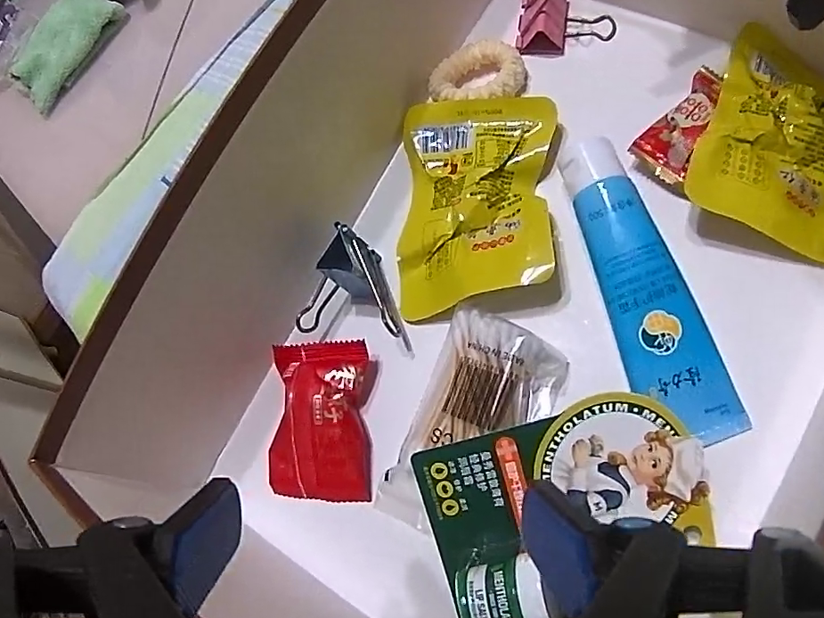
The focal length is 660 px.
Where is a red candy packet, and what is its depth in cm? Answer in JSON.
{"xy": [321, 421], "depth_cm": 30.0}
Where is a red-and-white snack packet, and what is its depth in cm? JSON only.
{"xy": [675, 123], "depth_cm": 27.2}
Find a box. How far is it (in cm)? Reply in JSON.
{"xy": [234, 119], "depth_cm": 24.9}
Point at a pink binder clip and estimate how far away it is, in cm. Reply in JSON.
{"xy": [550, 17], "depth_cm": 31.4}
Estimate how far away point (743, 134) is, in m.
0.25
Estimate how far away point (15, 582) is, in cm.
7.4
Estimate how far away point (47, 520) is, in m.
0.84
